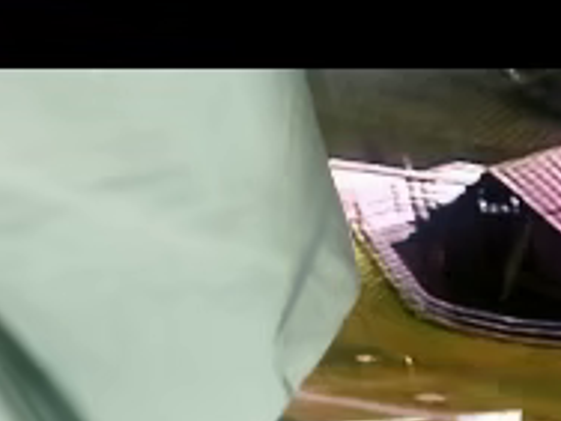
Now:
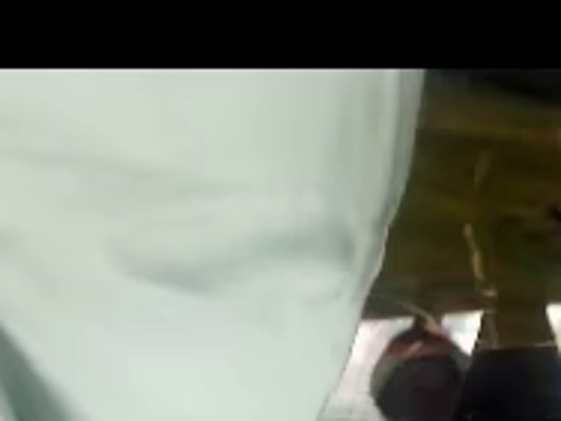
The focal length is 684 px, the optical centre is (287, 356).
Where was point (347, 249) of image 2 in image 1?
moved
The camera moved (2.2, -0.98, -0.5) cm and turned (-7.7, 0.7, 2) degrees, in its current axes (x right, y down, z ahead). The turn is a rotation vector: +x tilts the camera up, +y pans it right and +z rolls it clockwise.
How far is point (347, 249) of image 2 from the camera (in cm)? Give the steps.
In image 1: it moved, so can't triangulate
Depth ≈ 26.3 cm
